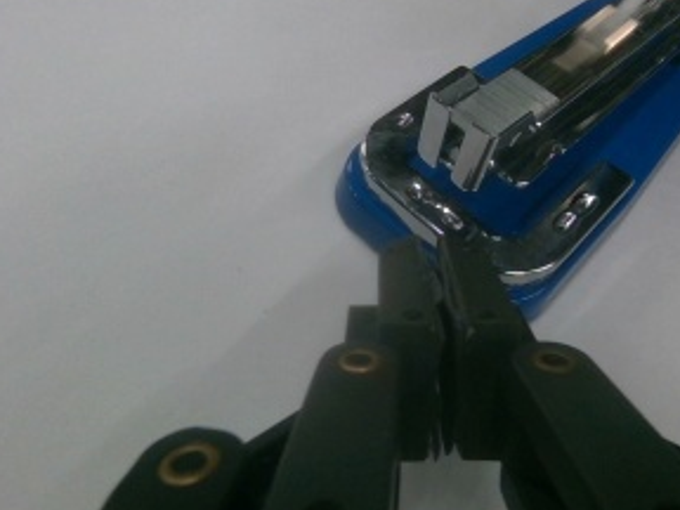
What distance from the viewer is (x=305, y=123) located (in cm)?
14.1

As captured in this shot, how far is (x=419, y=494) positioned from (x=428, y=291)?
4.2cm

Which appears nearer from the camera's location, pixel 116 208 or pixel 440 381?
pixel 440 381

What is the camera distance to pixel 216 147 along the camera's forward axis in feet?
0.446

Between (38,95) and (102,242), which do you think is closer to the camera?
(102,242)

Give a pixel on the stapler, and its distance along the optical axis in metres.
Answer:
(537, 142), 0.103 metres

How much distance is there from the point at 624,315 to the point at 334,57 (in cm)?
10.9

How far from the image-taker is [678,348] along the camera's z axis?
11.0 centimetres

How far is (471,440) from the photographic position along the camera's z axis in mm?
72

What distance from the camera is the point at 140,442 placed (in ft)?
0.324

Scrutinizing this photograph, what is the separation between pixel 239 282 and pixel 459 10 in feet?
0.402

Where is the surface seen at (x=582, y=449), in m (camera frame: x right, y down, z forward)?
(0.025, 0.020, 0.051)

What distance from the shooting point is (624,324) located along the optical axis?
0.113m

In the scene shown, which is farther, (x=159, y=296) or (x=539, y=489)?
(x=159, y=296)

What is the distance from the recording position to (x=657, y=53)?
125 mm

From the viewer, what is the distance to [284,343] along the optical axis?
4.30 inches

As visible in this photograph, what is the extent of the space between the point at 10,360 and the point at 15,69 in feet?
0.285

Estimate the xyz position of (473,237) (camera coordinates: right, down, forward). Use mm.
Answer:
(28, -4, 104)
